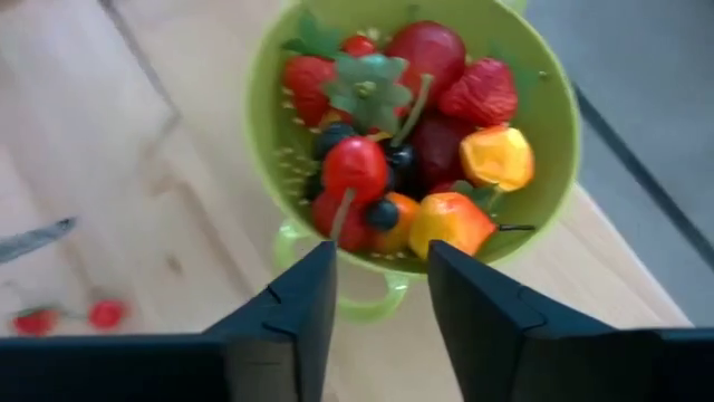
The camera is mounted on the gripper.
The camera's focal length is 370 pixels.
If the arm adds an item to the right end of the row formed by the red cherry at pixel (360, 46) and the red berry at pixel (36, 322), which one does it go next to, the red cherry at pixel (360, 46) or the red berry? Format: JSON
=> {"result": "the red cherry"}
Should I tell a person facing the camera to turn to their right from the strawberry at pixel (480, 101) to find the red berry? Format: JSON
=> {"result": "yes"}
To slide the red cherry at pixel (360, 46) toward the strawberry at pixel (480, 101), which way should I push it, right or left, from the camera's view? Format: JSON
=> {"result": "right"}
Judging sizes from this photo as if everything were the same distance away, would you underestimate or overestimate the size of the red berry relative to the red cherry at pixel (360, 46)? Format: JSON
=> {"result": "underestimate"}
